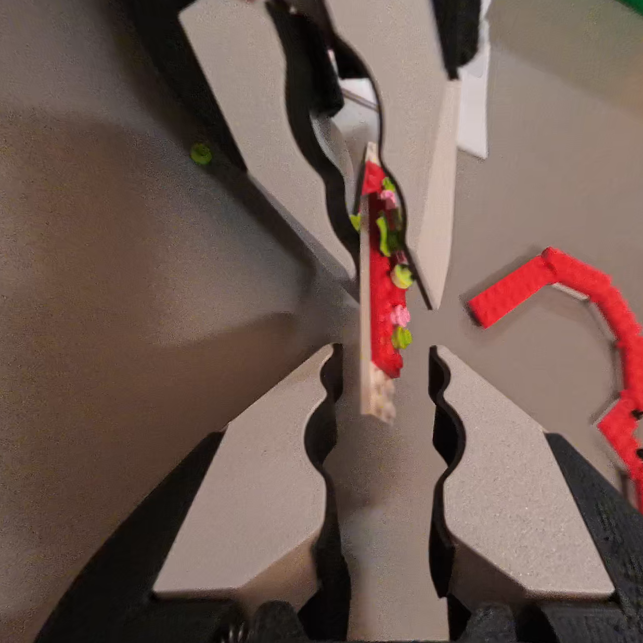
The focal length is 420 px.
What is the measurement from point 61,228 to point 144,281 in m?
0.031

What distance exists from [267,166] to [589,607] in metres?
0.137

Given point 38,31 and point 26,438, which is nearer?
point 26,438

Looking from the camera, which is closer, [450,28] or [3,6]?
[450,28]

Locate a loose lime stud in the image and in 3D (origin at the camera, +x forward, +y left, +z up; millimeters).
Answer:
(200, 153), at (197, 47, 66)

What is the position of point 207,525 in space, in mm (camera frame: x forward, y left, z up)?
(73, 19, -36)

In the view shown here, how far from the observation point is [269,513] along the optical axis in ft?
0.240

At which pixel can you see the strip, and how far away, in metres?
(379, 308), 0.131 metres

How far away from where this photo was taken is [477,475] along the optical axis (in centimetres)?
7.6

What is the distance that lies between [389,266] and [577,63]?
0.327 m

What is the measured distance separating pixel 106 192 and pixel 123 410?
0.272ft

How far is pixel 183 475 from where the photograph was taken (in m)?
0.086

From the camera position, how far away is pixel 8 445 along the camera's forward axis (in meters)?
0.135

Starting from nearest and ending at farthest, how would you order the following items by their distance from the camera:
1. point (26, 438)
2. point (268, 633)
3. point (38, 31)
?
1. point (268, 633)
2. point (26, 438)
3. point (38, 31)

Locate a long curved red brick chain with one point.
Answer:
(633, 357)

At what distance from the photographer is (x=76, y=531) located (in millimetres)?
129

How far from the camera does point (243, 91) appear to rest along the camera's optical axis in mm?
137

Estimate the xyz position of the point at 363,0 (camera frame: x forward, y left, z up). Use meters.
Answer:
(0.117, -0.012, 0.077)

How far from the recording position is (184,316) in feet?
0.546

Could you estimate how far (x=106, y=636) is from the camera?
0.057m
